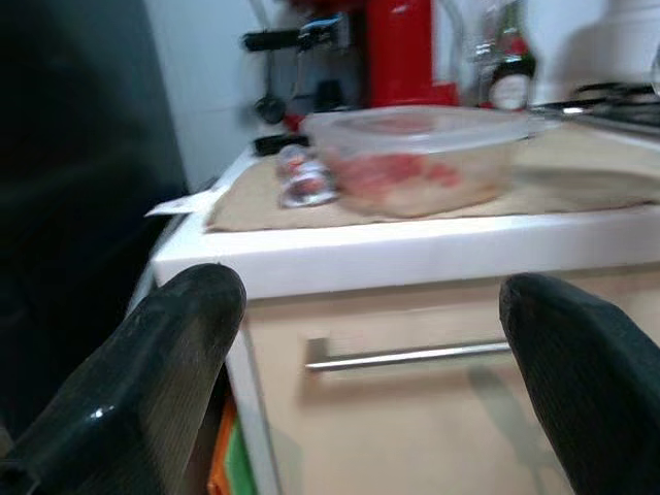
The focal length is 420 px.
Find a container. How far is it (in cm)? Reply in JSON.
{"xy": [399, 160], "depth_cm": 26.3}
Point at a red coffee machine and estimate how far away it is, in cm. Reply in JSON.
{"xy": [352, 21], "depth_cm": 59.5}
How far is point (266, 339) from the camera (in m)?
0.306
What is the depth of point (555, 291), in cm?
8.2
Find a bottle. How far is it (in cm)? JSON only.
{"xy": [509, 92], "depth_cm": 67.6}
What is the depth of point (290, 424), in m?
0.345
